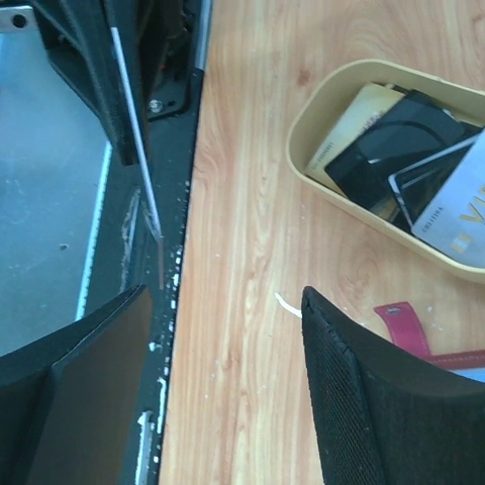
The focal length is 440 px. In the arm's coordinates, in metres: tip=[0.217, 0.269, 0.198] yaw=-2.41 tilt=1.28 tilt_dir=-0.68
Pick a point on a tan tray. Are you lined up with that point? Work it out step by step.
Tan tray: at (473, 103)
Spot straight below the gripper: (356, 354)
Error right in the image ≈ 0.099 m
Error up in the image ≈ 0.146 m
Image right, in the arm's axes = (cos(yaw), sin(yaw)) = (cos(-2.41), sin(-2.41)) = (-0.744, -0.668)
Image up, in the arm's axes = (-sin(yaw), cos(yaw)) = (0.668, -0.744)
Move = error right · image right + error up · image up = 0.099 · (-0.744, -0.668) + 0.146 · (0.668, -0.744) = (0.024, -0.175) m
Goal = tip + move = (0.217, 0.269) + (0.024, -0.175) = (0.241, 0.094) m
Length of the move = √(0.024² + (-0.175)²) = 0.177 m
Lined up (within 0.02 m)? 0.177 ≥ 0.02, so no
